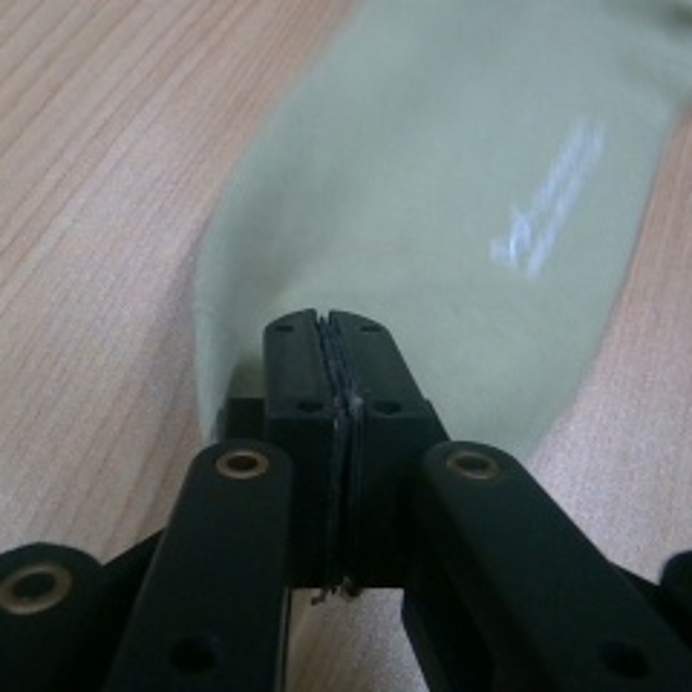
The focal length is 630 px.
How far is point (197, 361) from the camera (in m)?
0.110
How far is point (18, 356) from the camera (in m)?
0.116
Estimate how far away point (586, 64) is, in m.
0.149
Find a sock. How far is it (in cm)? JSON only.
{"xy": [431, 209], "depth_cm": 12.0}
